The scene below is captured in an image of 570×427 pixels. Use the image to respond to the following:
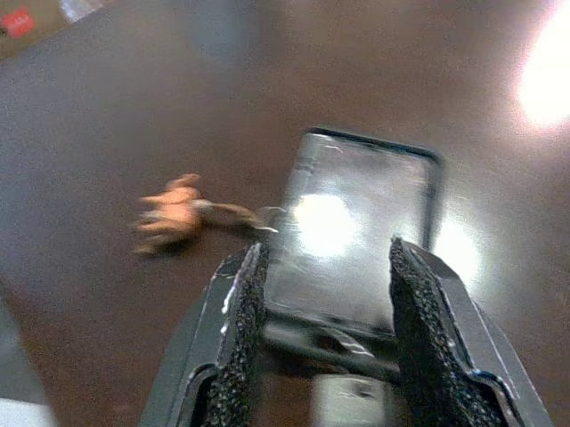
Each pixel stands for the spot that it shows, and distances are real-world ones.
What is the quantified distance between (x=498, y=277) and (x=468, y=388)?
76 millimetres

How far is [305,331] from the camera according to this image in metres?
0.127

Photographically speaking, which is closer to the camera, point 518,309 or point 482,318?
point 482,318

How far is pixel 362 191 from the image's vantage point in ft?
0.526

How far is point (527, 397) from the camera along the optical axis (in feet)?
0.198

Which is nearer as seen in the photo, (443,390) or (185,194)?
(443,390)

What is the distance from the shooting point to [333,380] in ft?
0.383

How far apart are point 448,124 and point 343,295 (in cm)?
10.5

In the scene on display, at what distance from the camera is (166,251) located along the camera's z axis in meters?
0.161

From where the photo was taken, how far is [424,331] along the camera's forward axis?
78mm

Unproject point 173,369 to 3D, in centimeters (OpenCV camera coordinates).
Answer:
(-2.1, 2.9, 6.6)

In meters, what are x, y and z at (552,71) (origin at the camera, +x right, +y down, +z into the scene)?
(0.137, -0.072, 0.187)

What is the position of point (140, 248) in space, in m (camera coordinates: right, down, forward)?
(-0.067, 0.017, 0.165)

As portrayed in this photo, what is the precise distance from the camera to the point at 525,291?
12.2cm

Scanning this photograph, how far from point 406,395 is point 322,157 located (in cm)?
11.6

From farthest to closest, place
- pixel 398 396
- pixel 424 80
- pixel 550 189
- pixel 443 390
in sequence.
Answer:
pixel 424 80, pixel 550 189, pixel 398 396, pixel 443 390

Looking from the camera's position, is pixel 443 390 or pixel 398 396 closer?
pixel 443 390

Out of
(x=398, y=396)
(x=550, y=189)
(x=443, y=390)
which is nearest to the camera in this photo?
(x=443, y=390)

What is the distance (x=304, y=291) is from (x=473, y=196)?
0.263 feet

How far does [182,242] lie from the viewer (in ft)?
0.531

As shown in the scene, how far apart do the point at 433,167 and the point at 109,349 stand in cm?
15.4

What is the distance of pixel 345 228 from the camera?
15.0cm
